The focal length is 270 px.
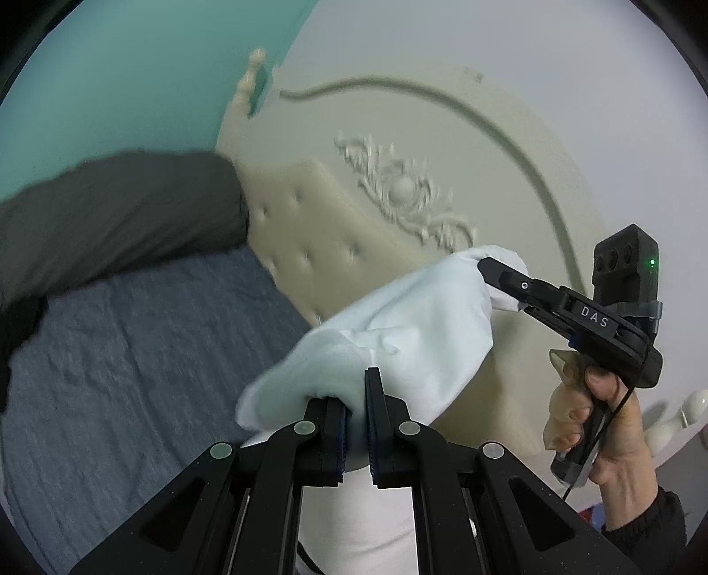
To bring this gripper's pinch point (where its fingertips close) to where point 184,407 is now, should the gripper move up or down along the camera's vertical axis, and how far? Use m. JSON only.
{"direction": "down", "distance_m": 0.167}

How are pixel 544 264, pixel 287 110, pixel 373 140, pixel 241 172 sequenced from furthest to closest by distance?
pixel 241 172 → pixel 287 110 → pixel 373 140 → pixel 544 264

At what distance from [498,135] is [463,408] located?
483mm

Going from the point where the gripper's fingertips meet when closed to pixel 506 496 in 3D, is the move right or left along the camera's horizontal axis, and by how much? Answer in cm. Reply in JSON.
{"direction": "right", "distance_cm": 3.8}

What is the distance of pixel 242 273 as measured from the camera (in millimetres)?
668

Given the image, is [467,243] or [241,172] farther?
[241,172]

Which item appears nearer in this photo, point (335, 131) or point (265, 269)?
point (335, 131)

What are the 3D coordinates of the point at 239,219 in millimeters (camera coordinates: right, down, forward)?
(-308, -211, 656)

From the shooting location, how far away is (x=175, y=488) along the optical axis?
0.05m

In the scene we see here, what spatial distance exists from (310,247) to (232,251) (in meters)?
0.26

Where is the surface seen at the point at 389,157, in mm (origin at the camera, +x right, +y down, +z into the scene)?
(60, -253, 441)

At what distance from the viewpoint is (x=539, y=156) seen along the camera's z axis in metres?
0.29

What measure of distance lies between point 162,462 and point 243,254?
0.56 m

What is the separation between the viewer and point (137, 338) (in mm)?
439

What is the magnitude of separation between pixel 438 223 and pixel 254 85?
0.76 metres

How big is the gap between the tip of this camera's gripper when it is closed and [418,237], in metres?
0.37

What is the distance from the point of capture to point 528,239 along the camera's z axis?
34.5 centimetres

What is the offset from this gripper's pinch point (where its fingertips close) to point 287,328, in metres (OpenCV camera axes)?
(-0.162, 0.037, 0.505)

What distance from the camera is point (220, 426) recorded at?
0.42 m

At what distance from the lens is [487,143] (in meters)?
0.34

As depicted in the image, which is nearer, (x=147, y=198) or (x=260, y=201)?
(x=147, y=198)

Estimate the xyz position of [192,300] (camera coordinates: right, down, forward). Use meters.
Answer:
(-0.387, 0.003, 0.563)

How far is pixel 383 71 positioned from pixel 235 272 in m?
0.58

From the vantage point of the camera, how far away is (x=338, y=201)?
52.8cm

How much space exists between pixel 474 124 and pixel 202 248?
26.54 inches

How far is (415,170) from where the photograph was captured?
0.42 meters

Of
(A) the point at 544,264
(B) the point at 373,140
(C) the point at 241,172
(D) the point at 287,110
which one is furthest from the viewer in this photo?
(C) the point at 241,172
